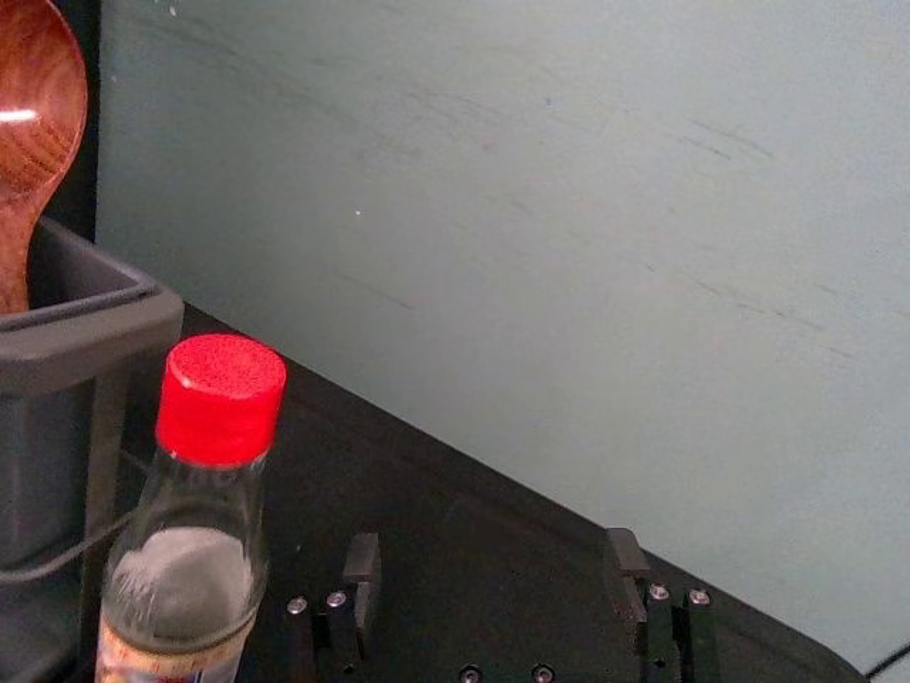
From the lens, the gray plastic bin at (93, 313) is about 153 mm away.
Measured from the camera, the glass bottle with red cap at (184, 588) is 155 mm away.
